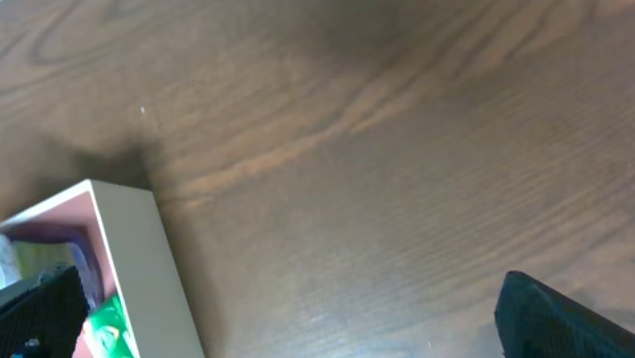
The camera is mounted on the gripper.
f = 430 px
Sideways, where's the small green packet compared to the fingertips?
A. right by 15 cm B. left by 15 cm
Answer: B.
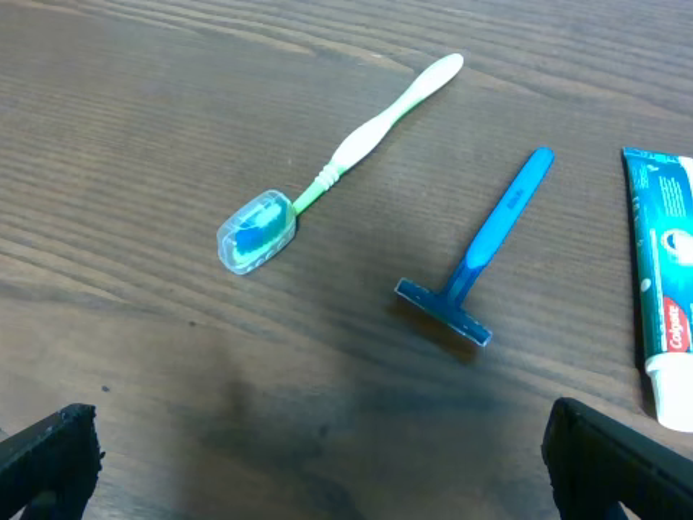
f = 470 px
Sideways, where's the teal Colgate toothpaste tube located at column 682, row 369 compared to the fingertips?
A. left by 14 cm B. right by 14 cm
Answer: B.
